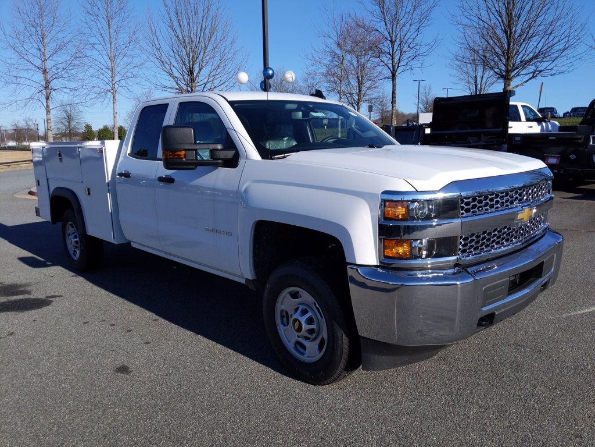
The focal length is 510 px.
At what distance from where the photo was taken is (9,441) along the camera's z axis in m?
2.89

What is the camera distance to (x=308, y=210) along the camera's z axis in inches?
124

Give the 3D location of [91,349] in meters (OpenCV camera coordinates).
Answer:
(-1.64, 1.00, 4.08)

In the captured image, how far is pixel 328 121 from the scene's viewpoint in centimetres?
459

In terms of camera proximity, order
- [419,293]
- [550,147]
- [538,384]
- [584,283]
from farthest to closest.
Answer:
[550,147] > [584,283] > [538,384] > [419,293]

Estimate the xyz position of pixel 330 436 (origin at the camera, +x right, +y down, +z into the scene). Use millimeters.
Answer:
(187, 1188, 2863)

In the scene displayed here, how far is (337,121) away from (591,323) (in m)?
2.73

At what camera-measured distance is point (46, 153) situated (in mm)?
6449

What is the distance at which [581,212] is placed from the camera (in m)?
9.41

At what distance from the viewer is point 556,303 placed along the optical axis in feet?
15.4

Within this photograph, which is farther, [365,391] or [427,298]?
[365,391]

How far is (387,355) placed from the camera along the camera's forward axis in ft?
9.99

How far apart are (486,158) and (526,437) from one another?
1.74 meters

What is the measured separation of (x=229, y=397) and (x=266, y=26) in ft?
30.7

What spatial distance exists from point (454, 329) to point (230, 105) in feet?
8.15

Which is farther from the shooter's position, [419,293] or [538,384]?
[538,384]

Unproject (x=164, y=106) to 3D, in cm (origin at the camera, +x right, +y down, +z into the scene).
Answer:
(-125, -111, 484)

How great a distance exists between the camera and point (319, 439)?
2836mm

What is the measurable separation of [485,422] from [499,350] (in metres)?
0.99

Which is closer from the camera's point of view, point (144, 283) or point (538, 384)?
point (538, 384)

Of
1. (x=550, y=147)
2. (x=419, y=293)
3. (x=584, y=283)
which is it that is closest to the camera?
(x=419, y=293)

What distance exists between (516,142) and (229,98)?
908 centimetres

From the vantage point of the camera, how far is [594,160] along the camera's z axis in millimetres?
10305
